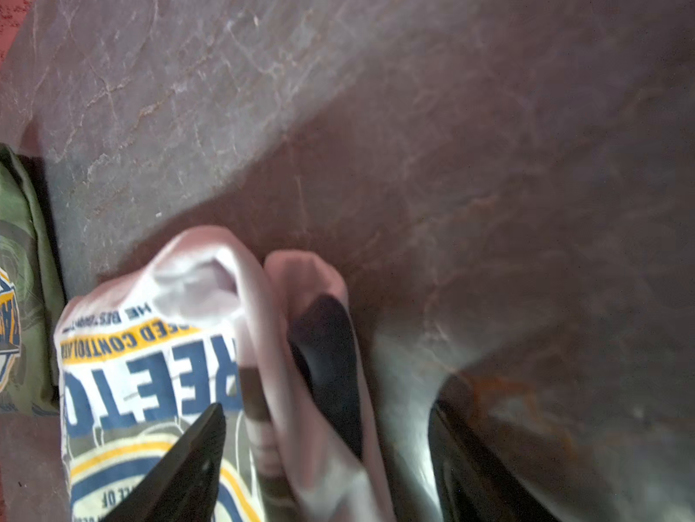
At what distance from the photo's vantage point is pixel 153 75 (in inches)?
6.21

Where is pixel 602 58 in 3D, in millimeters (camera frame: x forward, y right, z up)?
(74, 60, 45)

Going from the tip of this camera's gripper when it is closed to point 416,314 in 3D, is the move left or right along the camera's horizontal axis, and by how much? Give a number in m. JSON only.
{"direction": "right", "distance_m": 0.032}

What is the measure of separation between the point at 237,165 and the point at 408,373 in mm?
110

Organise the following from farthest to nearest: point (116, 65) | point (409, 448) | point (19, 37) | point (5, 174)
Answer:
point (19, 37), point (5, 174), point (116, 65), point (409, 448)

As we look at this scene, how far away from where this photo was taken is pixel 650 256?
74 mm

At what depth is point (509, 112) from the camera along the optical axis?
0.083m

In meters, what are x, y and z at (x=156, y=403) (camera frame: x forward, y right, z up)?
(0.130, -0.089, -0.062)

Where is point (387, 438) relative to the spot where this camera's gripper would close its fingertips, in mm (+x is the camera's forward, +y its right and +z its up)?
(15, 23, -12)

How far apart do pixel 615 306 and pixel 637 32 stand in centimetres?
5.9

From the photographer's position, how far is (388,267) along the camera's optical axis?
0.103 m

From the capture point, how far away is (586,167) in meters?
0.077

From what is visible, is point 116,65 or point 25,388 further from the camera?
point 25,388

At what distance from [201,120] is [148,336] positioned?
0.102 m

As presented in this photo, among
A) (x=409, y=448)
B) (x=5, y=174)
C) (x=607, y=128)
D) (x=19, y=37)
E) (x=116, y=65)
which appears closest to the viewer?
(x=607, y=128)

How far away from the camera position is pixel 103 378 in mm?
136

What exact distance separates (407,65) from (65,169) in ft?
0.953

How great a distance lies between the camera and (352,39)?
0.102 meters

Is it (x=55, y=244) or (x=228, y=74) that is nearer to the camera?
(x=228, y=74)

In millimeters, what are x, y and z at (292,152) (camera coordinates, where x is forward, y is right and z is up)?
(118, -23, 41)

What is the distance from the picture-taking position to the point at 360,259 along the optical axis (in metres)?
0.108

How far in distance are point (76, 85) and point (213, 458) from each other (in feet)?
0.904

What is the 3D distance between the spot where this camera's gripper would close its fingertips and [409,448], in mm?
35

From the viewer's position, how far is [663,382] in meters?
0.075

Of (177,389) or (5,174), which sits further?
(5,174)

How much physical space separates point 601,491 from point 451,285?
60 mm

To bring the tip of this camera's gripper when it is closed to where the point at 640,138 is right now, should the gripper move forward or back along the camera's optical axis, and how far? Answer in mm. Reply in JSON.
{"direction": "back", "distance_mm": 22}
